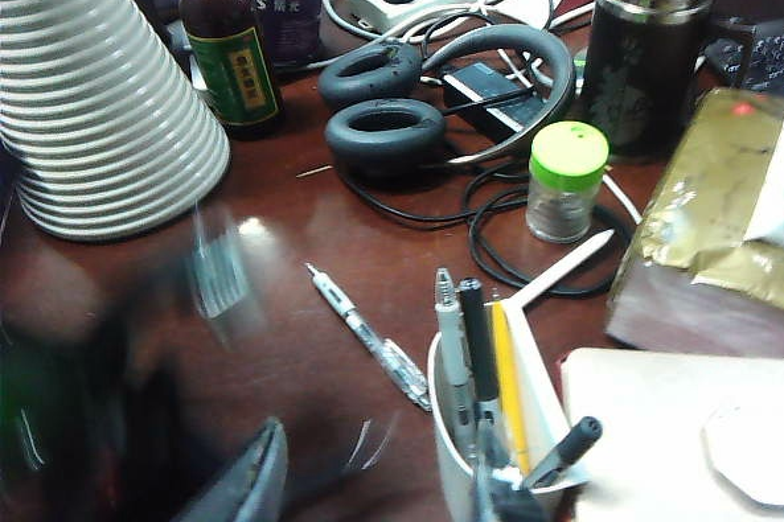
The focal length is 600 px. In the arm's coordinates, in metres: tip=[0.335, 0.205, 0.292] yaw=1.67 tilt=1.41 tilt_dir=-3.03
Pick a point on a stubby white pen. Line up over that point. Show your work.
Stubby white pen: pixel (561, 268)
Spot straight below the gripper: below the picture
Offset right in the picture ≈ 0.079 m
Offset up in the picture ≈ 0.242 m
Picture right, in the arm's axes = (cos(yaw), sin(yaw)) = (cos(1.67), sin(1.67)) = (-0.099, 0.995)
Picture up, in the arm's axes = (-sin(yaw), cos(yaw)) = (-0.995, -0.099)
Move = offset right × picture right + offset up × picture up = 0.079 × (-0.099, 0.995) + 0.242 × (-0.995, -0.099) = (-0.249, 0.055) m
Goal = tip + move = (0.335, 0.205) + (-0.249, 0.055) = (0.086, 0.260) m
Length of the move = √((-0.249)² + 0.055²) = 0.255 m
Lined up to begin with (within 0.02 m)? 0.255 ≥ 0.02, so no
